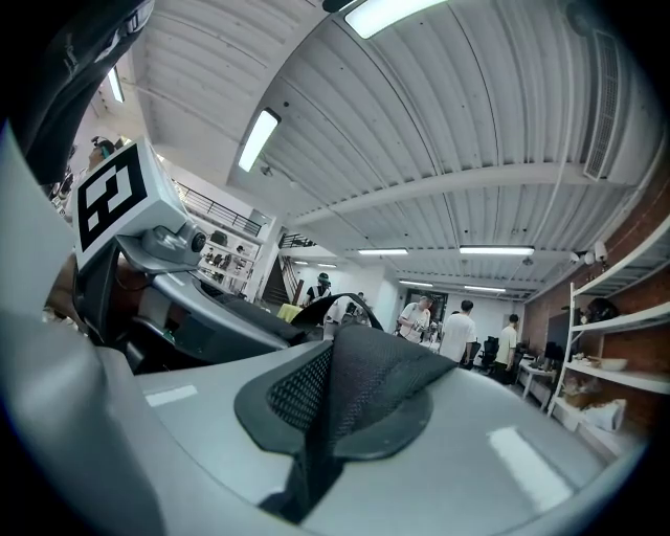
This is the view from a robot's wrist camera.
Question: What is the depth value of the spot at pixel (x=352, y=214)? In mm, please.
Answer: 3184 mm

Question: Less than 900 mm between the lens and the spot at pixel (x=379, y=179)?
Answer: no

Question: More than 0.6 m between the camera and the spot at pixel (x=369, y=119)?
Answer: yes

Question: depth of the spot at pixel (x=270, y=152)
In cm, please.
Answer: 203.1 cm

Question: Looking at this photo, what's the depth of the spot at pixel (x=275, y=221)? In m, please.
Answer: 3.789 m

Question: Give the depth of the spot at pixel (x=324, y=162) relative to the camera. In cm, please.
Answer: 206.1 cm

